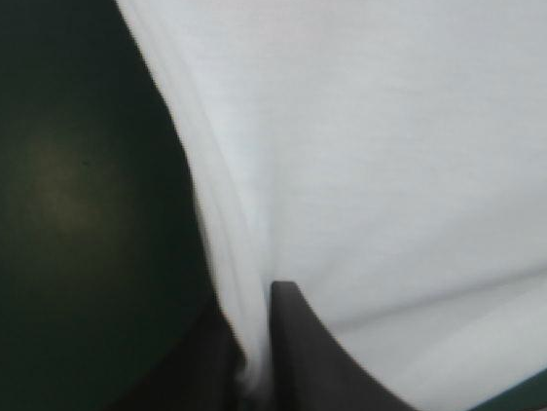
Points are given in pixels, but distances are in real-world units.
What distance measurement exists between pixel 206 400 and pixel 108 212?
12.4 cm

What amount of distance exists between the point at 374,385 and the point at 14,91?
0.516 feet

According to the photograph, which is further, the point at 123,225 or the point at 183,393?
the point at 123,225

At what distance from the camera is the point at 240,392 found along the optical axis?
0.105 meters

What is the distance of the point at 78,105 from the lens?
17.0cm

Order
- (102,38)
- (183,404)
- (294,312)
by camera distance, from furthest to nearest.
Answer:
(102,38), (294,312), (183,404)

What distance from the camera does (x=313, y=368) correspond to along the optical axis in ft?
0.262

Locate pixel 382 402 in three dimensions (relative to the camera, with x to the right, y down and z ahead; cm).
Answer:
(1.5, 2.8, 7.0)

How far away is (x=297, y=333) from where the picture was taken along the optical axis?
0.299 ft

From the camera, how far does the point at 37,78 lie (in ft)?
0.549

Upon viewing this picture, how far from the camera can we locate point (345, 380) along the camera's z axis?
7.7cm

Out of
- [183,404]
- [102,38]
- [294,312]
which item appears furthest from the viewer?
[102,38]

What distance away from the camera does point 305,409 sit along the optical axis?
6.8cm

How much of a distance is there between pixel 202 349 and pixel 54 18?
135 millimetres

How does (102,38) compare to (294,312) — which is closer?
(294,312)

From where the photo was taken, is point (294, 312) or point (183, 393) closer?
point (183, 393)

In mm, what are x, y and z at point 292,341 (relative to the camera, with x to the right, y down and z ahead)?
(3, 25, 89)

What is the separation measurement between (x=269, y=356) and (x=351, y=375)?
0.030 meters

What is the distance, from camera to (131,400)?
0.069m

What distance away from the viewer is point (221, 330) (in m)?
0.091

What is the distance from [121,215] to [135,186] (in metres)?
0.013

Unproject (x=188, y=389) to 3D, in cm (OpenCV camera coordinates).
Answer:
(-1.3, 2.7, 7.3)

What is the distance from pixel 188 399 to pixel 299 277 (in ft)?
0.275
